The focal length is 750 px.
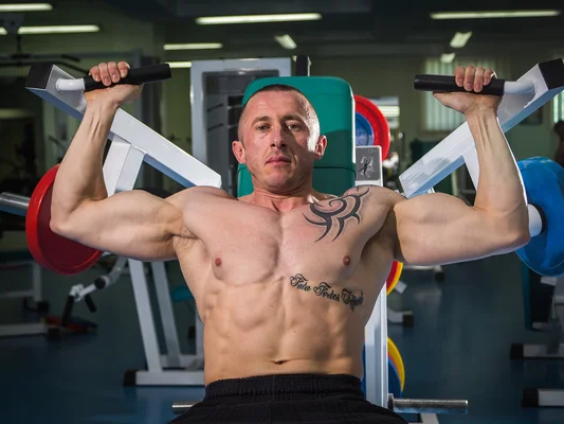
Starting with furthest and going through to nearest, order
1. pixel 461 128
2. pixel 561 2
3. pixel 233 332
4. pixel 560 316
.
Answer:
pixel 561 2
pixel 560 316
pixel 461 128
pixel 233 332

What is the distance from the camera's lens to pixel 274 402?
1509 millimetres

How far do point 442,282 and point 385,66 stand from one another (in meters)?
2.47

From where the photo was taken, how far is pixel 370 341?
2195mm

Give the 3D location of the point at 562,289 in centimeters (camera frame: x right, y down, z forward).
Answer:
(134, 37, 355)

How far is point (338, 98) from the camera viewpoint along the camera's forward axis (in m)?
2.19

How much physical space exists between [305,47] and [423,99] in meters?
1.37

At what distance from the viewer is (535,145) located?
293 inches

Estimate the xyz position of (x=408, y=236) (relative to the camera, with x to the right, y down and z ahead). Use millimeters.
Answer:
(294, 58, 1727)

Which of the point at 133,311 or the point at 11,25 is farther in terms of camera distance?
the point at 11,25

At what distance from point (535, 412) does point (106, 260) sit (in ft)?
17.9

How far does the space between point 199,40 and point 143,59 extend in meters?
0.64

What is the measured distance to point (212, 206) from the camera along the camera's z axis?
177cm

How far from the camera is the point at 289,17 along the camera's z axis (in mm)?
7929

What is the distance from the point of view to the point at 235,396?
61.2 inches

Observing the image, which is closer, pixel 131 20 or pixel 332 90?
pixel 332 90

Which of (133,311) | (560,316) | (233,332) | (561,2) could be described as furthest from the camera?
(561,2)

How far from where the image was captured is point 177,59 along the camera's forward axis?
26.3 feet

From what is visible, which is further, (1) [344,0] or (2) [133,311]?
(1) [344,0]

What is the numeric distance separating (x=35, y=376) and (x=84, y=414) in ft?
2.50

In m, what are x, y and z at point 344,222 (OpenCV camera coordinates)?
(0.14, 0.02, 1.72)

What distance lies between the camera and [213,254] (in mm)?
1701

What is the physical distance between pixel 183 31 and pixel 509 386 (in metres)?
5.77
